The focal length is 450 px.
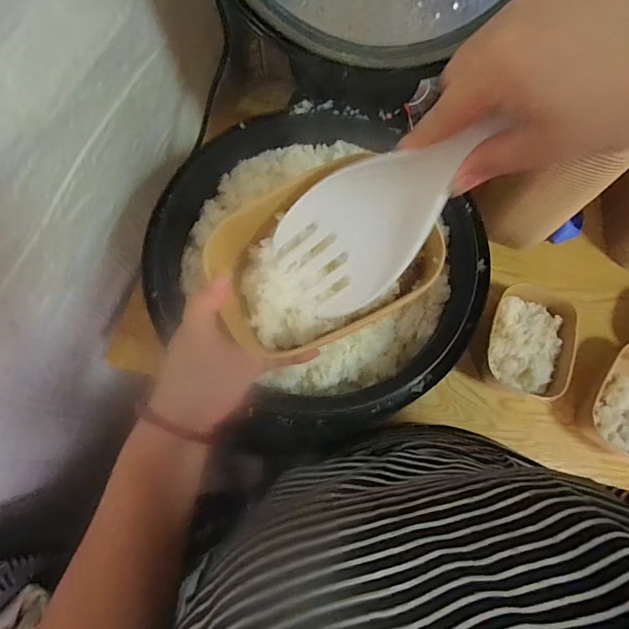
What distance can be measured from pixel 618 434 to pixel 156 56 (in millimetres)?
853

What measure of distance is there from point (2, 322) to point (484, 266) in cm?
55.5

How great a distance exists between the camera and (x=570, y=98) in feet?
0.563

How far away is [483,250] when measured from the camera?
0.480 meters

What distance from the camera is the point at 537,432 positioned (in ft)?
2.283

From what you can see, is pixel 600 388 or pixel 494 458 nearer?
pixel 494 458

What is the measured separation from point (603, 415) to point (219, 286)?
0.637 m

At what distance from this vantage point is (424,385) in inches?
17.66

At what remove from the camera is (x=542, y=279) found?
0.750 m

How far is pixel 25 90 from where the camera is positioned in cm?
43.9

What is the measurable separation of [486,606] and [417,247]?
20.1 cm

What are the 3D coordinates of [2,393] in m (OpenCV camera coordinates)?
(-0.389, 0.096, 0.577)

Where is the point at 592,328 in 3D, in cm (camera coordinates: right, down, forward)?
(46.9, 2.1, 73.6)

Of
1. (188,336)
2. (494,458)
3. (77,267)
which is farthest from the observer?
(77,267)

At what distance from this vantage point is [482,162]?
9.16 inches

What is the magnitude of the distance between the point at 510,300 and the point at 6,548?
0.830m

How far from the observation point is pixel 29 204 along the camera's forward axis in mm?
502

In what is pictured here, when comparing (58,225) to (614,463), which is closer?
(58,225)

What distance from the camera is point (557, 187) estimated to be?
0.654m

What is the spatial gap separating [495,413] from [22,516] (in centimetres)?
72.2

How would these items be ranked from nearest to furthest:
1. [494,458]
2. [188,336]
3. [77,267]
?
[188,336] → [494,458] → [77,267]

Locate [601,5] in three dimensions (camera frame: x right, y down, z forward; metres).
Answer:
(0.108, -0.116, 0.156)

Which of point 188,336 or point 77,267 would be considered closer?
point 188,336
